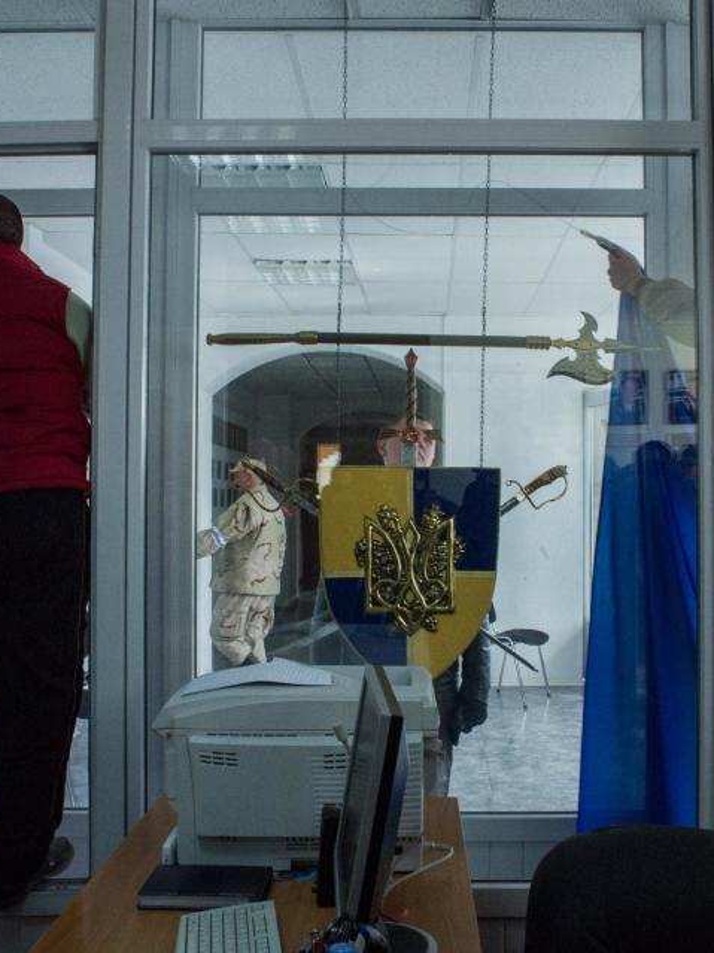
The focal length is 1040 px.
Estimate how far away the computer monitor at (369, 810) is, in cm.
111.6
